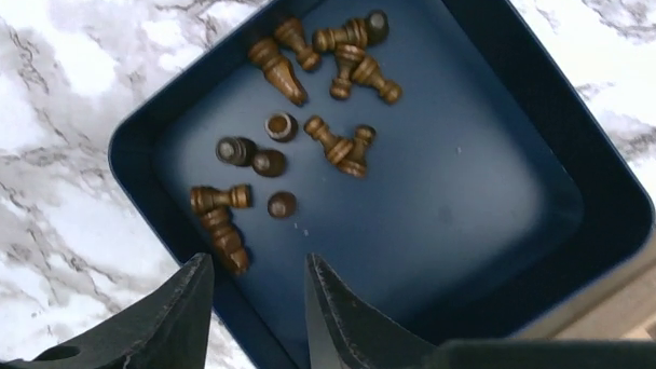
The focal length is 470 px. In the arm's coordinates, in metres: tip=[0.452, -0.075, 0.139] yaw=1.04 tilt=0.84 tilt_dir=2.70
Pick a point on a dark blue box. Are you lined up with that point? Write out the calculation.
Dark blue box: at (487, 189)
Going straight down, the gripper lands at: (285, 230)
Offset right in the picture ≈ 0.111 m
Offset up in the picture ≈ 0.023 m
Picture right, in the arm's axes = (cos(yaw), sin(yaw)) = (cos(1.04), sin(1.04)) = (0.506, 0.862)
Picture up, in the arm's axes = (-sin(yaw), cos(yaw)) = (-0.862, 0.506)
Move = offset right × picture right + offset up × picture up = 0.111 × (0.506, 0.862) + 0.023 × (-0.862, 0.506) = (0.036, 0.107) m
Target = tip + move = (0.452, -0.075) + (0.036, 0.107) = (0.488, 0.032) m
Length of the move = √(0.036² + 0.107²) = 0.113 m
Lined up (within 0.02 m)? 0.113 ≥ 0.02, so no
